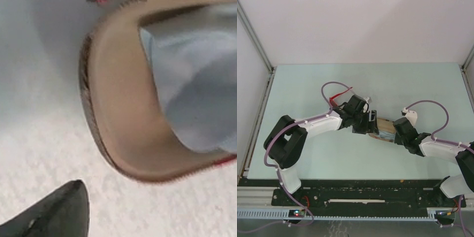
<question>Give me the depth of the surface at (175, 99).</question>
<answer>I'd estimate 17.8 cm.</answer>
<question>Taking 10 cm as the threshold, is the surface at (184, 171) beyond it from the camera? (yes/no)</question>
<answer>yes</answer>
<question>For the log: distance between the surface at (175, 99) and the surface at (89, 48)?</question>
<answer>I'd say 3.7 cm.</answer>
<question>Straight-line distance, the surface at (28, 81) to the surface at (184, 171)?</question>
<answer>Estimated: 6.0 cm.</answer>
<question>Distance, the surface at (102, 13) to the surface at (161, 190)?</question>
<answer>Around 7.8 cm.</answer>
